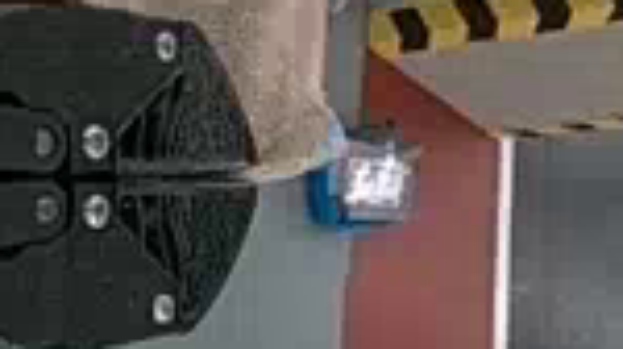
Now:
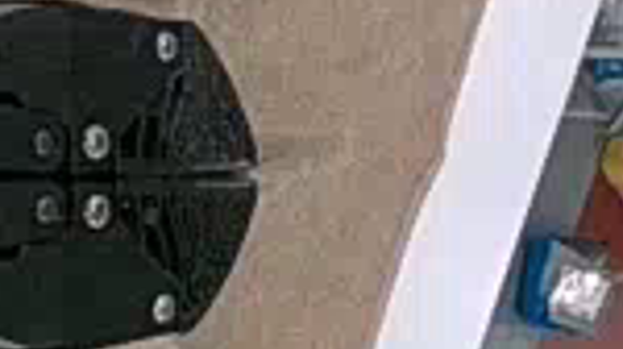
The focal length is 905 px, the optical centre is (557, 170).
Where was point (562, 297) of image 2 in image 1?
[360, 191]
